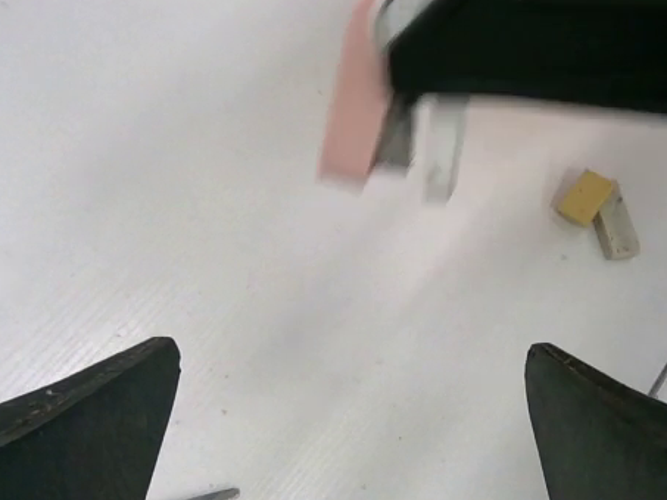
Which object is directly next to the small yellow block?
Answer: A pale greyish-beige block
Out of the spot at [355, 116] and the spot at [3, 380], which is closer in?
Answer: the spot at [355, 116]
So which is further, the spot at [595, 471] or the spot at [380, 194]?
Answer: the spot at [380, 194]
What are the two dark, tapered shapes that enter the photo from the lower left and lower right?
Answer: The gripper's fingers
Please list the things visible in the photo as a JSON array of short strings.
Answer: ["white surface", "yellow block", "pale greyish-beige block", "blurred black object", "blurred pink piece", "blurred grey piece", "blurred whitish piece", "dark gripper fingers", "dark thin tip at the bottom edge", "thin dark object at the right edge"]
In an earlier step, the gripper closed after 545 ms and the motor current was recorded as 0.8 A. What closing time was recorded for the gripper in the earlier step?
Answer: The recorded closing time was 545 ms.
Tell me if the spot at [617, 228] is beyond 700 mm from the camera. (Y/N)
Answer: N
